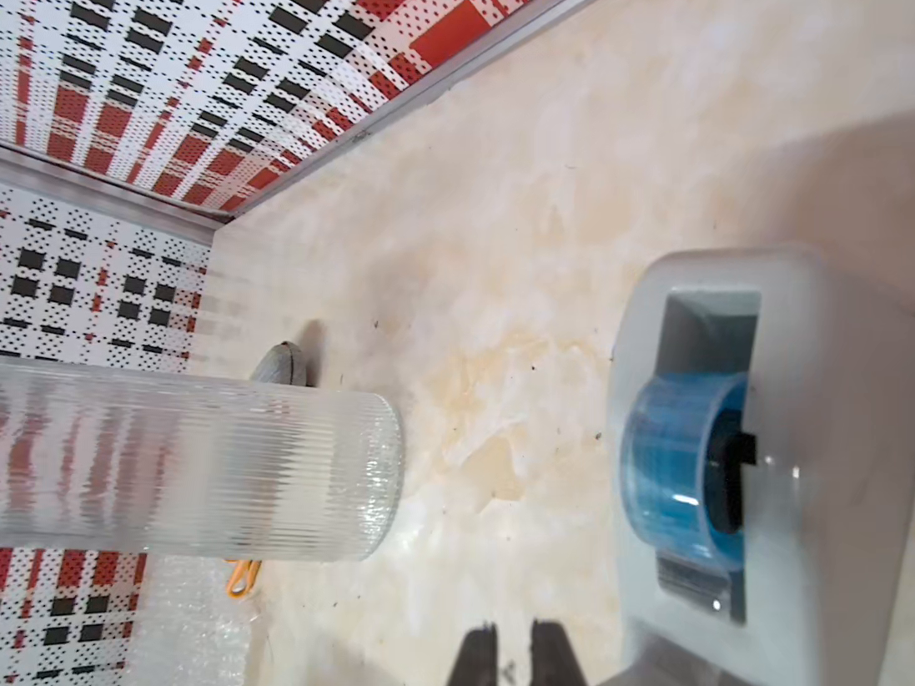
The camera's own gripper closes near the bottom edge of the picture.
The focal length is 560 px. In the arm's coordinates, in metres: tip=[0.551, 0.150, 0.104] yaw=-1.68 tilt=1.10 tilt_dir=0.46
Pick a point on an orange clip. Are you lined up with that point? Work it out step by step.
Orange clip: at (243, 585)
Spot straight below the gripper: (690, 657)
Offset right in the image ≈ -0.384 m
Offset up in the image ≈ 0.019 m
Image right, in the arm's axes = (cos(yaw), sin(yaw)) = (cos(-1.68), sin(-1.68)) = (-0.109, -0.994)
Image up, in the arm's axes = (-sin(yaw), cos(yaw)) = (0.994, -0.109)
Move = offset right × image right + offset up × image up = -0.384 × (-0.109, -0.994) + 0.019 × (0.994, -0.109) = (0.061, 0.380) m
New position = tip + move = (0.551, 0.150) + (0.061, 0.380) = (0.612, 0.530) m
Distance to move = √(0.061² + 0.380²) = 0.385 m
Lined up (within 0.02 m)? 0.385 ≥ 0.02, so no
